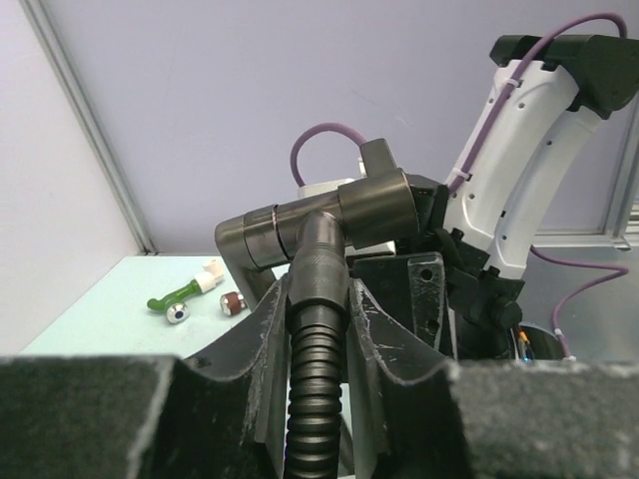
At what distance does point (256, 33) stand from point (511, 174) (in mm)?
525

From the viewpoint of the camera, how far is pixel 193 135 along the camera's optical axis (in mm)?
815

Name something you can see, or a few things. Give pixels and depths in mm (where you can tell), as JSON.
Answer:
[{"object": "purple cable", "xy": [329, 127]}, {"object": "hose", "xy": [314, 389], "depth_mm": 110}, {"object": "faucet", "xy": [329, 220]}]

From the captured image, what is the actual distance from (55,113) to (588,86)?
893 millimetres

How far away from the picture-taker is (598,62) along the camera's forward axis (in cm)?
33.4

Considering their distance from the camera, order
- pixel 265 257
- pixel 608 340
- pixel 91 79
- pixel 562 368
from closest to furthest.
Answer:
pixel 562 368, pixel 265 257, pixel 608 340, pixel 91 79

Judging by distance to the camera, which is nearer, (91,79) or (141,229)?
(91,79)

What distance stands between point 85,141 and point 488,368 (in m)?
0.993

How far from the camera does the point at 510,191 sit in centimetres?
38.5

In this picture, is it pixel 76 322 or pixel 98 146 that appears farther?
pixel 98 146

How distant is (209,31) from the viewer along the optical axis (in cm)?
69.7

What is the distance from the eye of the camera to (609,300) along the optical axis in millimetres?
577

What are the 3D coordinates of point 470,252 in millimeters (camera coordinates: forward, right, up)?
(382, 145, -10)

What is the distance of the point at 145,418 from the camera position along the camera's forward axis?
0.037 meters

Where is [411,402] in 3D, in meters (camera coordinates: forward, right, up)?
(0.047, 0.011, -0.019)

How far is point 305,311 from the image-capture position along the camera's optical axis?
123mm

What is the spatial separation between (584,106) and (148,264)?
85.3 cm

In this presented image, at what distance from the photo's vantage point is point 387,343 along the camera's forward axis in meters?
0.085
